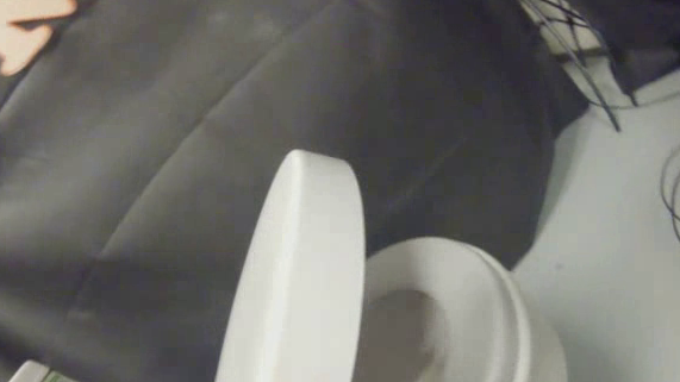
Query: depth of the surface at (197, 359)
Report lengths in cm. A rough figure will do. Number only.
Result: 65
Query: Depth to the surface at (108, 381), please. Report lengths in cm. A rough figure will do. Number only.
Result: 61
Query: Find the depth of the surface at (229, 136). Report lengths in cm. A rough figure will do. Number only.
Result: 61
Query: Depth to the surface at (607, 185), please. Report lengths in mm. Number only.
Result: 722
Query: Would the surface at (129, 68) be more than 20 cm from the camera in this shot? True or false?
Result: True.
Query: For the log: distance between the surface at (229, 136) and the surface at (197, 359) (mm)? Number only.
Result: 478
